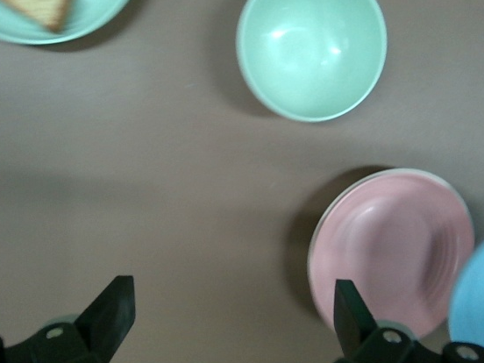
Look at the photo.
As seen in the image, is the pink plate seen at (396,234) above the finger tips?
yes
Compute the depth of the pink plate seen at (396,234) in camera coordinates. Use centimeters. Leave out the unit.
38.7
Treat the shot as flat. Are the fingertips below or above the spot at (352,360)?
above
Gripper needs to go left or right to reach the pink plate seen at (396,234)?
right
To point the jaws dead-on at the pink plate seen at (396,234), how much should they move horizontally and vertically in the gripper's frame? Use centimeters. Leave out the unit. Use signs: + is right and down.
[17.1, 3.3]
